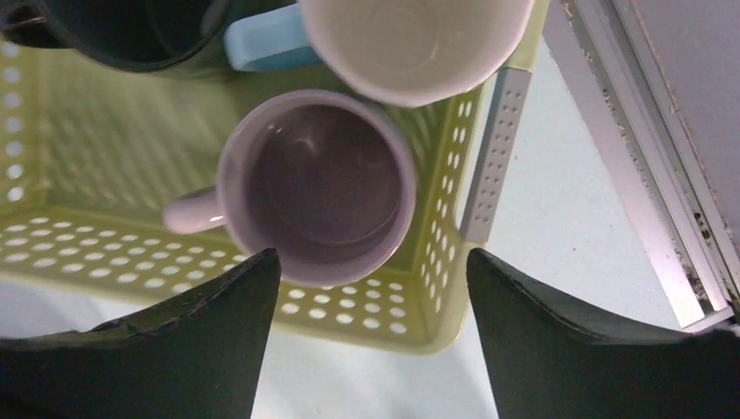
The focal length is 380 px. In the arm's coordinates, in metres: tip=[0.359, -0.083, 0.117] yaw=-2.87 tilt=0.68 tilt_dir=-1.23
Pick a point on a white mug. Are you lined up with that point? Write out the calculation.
White mug: at (410, 36)
Spot straight below the gripper: (381, 205)
Error right in the image ≈ 0.016 m
Error up in the image ≈ 0.103 m
Image right, in the arm's axes = (cos(yaw), sin(yaw)) = (cos(-2.87), sin(-2.87)) = (-0.963, -0.268)
Image up, in the arm's axes = (-sin(yaw), cos(yaw)) = (0.268, -0.963)
Move = error right · image right + error up · image up = 0.016 · (-0.963, -0.268) + 0.103 · (0.268, -0.963) = (0.012, -0.103) m
Goal = tip + move = (0.359, -0.083) + (0.012, -0.103) = (0.371, -0.186) m
Distance to move = √(0.012² + (-0.103)²) = 0.104 m
Lined up (within 0.02 m)? 0.104 ≥ 0.02, so no
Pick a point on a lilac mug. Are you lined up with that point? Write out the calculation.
Lilac mug: at (318, 183)
Spot straight below the gripper: (381, 205)
Error right in the image ≈ -0.042 m
Error up in the image ≈ 0.014 m
Image right, in the arm's axes = (cos(yaw), sin(yaw)) = (cos(-2.87), sin(-2.87)) = (-0.963, -0.268)
Image up, in the arm's axes = (-sin(yaw), cos(yaw)) = (0.268, -0.963)
Move = error right · image right + error up · image up = -0.042 · (-0.963, -0.268) + 0.014 · (0.268, -0.963) = (0.044, -0.002) m
Goal = tip + move = (0.359, -0.083) + (0.044, -0.002) = (0.403, -0.085) m
Distance to move = √(0.044² + (-0.002)²) = 0.044 m
Lined up (within 0.02 m)? 0.044 ≥ 0.02, so no
